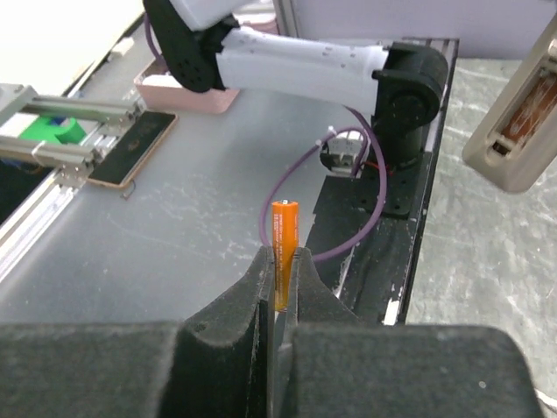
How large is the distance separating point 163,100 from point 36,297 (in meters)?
0.367

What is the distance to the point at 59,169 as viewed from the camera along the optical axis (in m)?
0.649

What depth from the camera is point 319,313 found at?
82mm

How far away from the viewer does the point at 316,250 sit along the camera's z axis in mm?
437

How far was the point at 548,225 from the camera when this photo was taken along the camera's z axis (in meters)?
0.396

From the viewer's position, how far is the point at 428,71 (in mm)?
381

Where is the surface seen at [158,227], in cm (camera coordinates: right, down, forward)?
(-16.1, 2.5, 52.1)

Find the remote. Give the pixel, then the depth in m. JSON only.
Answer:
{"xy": [553, 87], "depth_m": 0.208}

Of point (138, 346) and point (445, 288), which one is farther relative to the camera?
point (445, 288)

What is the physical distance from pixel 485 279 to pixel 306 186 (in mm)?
240

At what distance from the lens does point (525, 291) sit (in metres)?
0.360

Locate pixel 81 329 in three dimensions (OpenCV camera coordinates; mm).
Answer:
(-17, 11, 34)

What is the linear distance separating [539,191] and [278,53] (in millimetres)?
342

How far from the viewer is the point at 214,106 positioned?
0.638 m

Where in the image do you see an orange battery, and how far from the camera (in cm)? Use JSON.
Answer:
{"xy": [284, 223], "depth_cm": 14.4}

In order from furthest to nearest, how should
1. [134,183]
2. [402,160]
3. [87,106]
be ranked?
[87,106]
[134,183]
[402,160]

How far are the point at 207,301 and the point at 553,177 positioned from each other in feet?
1.418

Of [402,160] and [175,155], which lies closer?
[402,160]

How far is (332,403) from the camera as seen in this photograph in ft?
0.095
